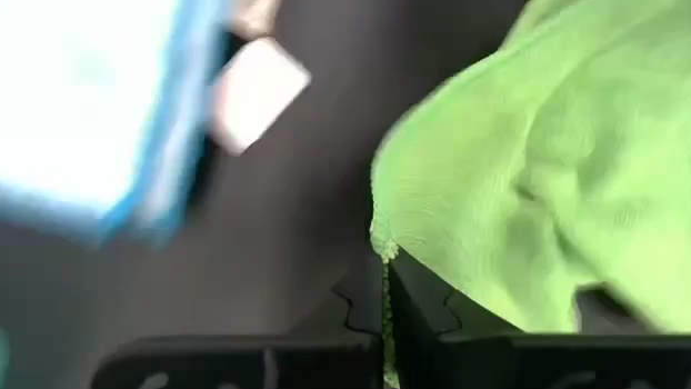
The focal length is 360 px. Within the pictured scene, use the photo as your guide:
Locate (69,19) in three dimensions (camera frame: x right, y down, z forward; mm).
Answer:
(-114, -72, 149)

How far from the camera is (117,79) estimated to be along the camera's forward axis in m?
0.154

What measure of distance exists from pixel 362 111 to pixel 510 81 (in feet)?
0.240

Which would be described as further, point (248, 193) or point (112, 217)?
point (248, 193)

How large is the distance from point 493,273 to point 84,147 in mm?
185

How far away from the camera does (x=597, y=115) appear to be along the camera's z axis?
0.164 meters

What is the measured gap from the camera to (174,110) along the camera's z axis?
6.27 inches

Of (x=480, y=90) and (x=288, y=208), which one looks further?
(x=288, y=208)

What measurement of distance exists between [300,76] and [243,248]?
0.095 metres

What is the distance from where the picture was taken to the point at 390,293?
0.281 feet

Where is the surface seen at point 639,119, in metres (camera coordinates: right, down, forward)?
(0.134, -0.034, 0.161)

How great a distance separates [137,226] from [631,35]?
0.253m

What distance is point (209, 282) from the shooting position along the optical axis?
18.6 centimetres

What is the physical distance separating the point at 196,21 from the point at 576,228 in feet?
0.645

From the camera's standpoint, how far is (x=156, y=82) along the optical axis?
0.515 ft

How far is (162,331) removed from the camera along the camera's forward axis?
0.184 metres

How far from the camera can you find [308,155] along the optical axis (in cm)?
19.1

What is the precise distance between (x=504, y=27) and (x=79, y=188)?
228mm

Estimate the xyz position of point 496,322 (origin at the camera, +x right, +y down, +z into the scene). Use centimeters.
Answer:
(2.6, 2.2, 6.1)

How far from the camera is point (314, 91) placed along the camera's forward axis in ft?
0.626
